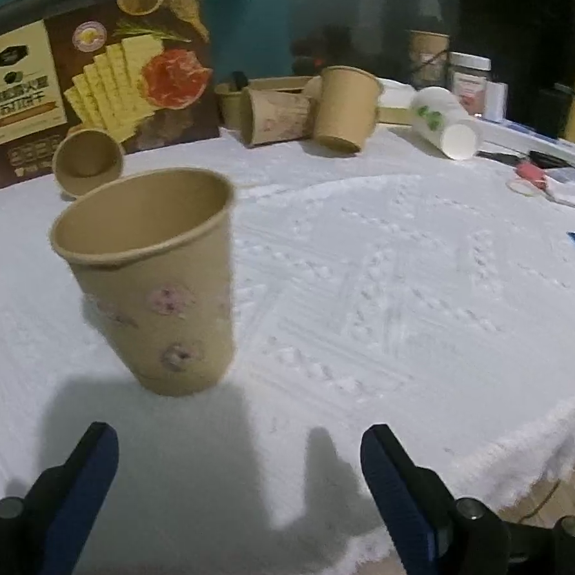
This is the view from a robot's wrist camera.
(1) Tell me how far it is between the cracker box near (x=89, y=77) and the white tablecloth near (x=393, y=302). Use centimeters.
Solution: 44.8 cm.
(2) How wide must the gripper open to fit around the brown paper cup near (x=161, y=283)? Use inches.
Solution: 2.3 in.
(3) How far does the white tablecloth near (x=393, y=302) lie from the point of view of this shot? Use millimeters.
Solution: 212 mm.
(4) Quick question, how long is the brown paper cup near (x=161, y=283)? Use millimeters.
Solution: 99 mm.
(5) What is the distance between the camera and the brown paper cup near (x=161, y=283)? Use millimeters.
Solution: 131 mm.
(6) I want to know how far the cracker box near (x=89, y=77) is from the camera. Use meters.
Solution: 0.406 m.
